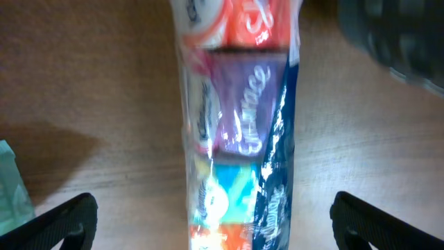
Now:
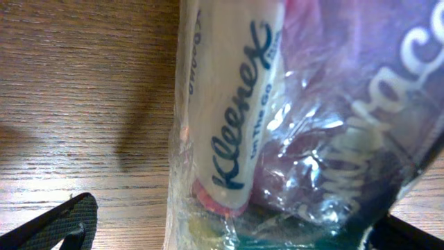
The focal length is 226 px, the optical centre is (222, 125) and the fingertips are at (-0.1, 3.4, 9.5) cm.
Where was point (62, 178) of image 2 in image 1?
[121, 166]
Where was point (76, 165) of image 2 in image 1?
[129, 157]
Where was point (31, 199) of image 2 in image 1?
[104, 180]
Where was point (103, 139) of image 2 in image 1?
[142, 138]
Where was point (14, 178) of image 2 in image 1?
[94, 168]
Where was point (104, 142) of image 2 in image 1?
[143, 140]
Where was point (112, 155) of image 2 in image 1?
[149, 148]
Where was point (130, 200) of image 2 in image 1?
[161, 176]
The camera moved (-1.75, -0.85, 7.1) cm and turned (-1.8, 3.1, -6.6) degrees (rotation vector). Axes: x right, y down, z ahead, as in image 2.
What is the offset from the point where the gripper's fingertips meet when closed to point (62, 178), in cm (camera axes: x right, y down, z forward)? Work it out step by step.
Same point in image 1: (121, 166)
Lens distortion: small
Corrected for the turn = (121, 166) rotated by (1.8, -3.1, 6.6) degrees = (103, 147)
Disparity in x = 103 - 62 = 41 px
Pixels from centre = 103 - 222 = -119 px
Depth = (focal length * move right - pixels from centre * move ahead) / disparity = (226 * (-1.75) - (-119) * 7.1) / 41 = (-395.5 - (-844.9)) / 41 = 449.4 / 41 = 11.0 cm
Right of the camera = (x - centre x) * depth / focal length = (62 - 222) * 11.0 / 226 = -7.8 cm
Down from the camera = (y - centre y) * depth / focal length = (178 - 125) * 11.0 / 226 = 2.6 cm
From the fingertips = (right, down, depth) - fingertips = (-7.8, 2.6, 11.0) - (-0.1, 3.4, 9.5) = (-7.7, -0.8, 1.5) cm
Between the fingers? no
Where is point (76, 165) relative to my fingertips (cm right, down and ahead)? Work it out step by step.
Same point in image 1: (129, 157)
Lens distortion: small
Corrected for the turn = (129, 157) rotated by (1.8, -3.1, 6.6) degrees = (112, 139)
Disparity in x = 112 - 76 = 36 px
Pixels from centre = 112 - 222 = -110 px
Depth = (focal length * move right - pixels from centre * move ahead) / disparity = (226 * (-1.75) - (-110) * 7.1) / 36 = (-395.5 - (-781)) / 36 = 385.5 / 36 = 10.7 cm
Right of the camera = (x - centre x) * depth / focal length = (76 - 222) * 10.7 / 226 = -6.9 cm
Down from the camera = (y - centre y) * depth / focal length = (165 - 125) * 10.7 / 226 = 1.9 cm
From the fingertips = (right, down, depth) - fingertips = (-6.9, 1.9, 10.7) - (-0.1, 3.4, 9.5) = (-6.8, -1.5, 1.2) cm
Between the fingers? no
